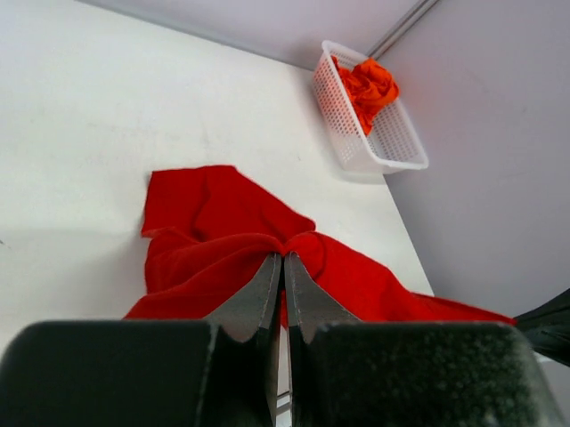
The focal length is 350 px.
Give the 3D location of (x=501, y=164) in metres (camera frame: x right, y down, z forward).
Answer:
(0.485, -0.124, 0.781)

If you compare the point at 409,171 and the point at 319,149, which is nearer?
the point at 319,149

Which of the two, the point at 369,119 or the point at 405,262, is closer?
the point at 405,262

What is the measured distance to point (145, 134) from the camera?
556 mm

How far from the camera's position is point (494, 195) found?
0.794m

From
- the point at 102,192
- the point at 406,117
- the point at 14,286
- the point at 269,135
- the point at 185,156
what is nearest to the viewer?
the point at 14,286

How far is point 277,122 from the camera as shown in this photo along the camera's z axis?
0.764 metres

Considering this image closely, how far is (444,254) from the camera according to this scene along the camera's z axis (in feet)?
2.904

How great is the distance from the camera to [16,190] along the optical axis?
1.369 ft

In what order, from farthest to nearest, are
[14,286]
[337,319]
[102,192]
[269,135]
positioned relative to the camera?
[269,135] → [102,192] → [14,286] → [337,319]

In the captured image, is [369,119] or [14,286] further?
[369,119]

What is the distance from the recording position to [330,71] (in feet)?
2.686

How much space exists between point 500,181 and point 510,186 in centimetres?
2.4

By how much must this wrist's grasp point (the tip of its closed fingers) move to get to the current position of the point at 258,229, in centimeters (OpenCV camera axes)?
(-4.5, 0.0, 43.9)

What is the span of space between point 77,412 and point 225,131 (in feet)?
2.190

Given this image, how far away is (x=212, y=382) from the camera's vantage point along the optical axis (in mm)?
34

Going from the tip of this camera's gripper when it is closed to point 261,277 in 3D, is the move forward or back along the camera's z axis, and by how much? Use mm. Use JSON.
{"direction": "back", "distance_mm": 38}

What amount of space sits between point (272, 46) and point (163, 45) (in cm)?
29.5

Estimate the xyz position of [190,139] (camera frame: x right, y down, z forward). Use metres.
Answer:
(-0.168, -0.139, 0.605)

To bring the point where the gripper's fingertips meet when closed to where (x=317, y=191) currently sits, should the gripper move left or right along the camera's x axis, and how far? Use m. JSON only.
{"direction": "right", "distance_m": 0.067}

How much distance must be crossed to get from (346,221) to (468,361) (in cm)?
73.3

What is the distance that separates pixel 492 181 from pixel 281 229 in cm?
52.7

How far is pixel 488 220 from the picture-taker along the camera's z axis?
2.644 feet

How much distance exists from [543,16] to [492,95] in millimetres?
166

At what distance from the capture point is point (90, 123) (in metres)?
0.509

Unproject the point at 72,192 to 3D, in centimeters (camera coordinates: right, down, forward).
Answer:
(-28.1, -3.5, 45.4)

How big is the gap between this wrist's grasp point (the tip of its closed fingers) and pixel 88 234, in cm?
38.8
